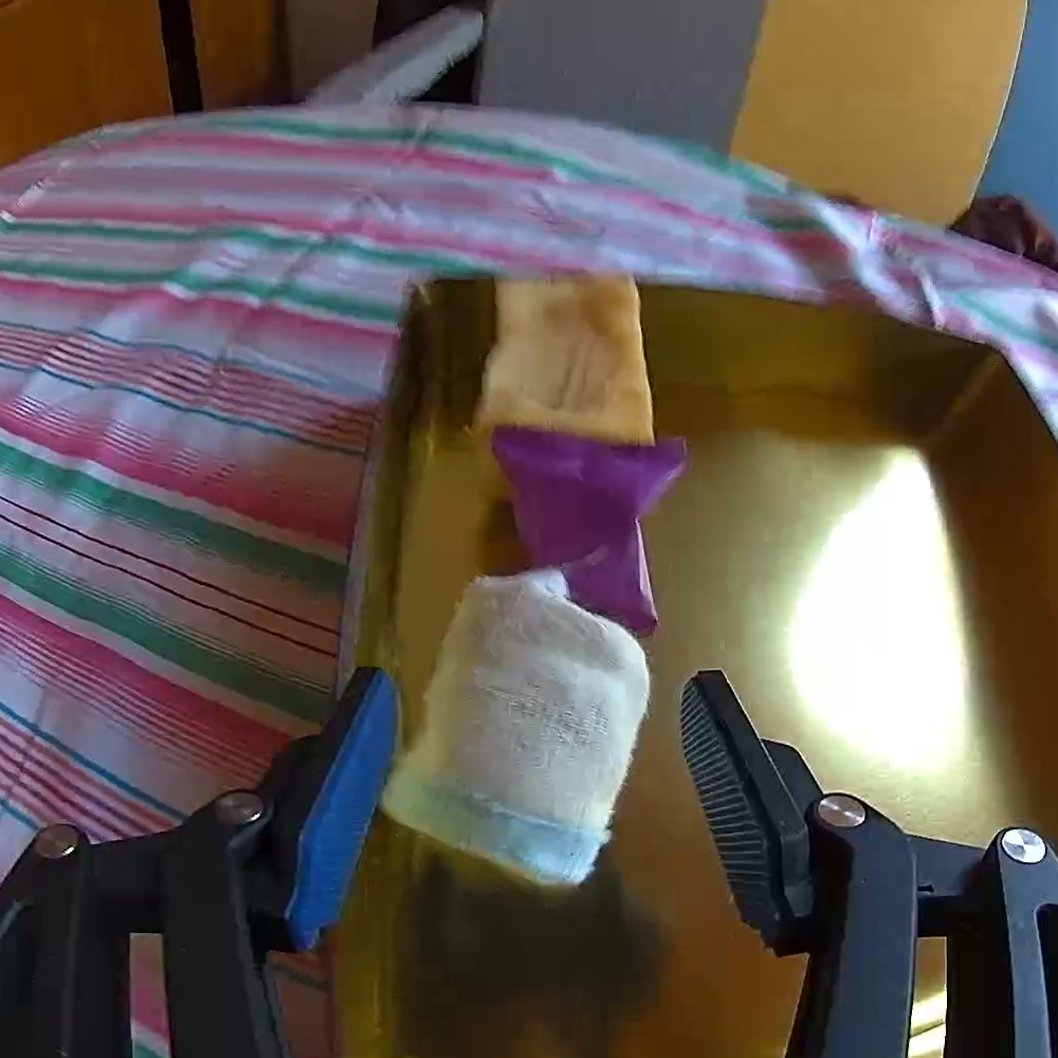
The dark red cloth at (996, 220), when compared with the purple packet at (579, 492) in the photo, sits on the right.
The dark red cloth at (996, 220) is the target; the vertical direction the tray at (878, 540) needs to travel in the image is up.
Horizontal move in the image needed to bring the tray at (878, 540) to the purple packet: left.
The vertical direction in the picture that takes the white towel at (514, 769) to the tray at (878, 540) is up.
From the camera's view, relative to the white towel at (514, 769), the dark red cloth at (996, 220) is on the right.
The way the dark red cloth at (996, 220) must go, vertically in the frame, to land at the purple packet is down.
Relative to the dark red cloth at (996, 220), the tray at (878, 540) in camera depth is closer.
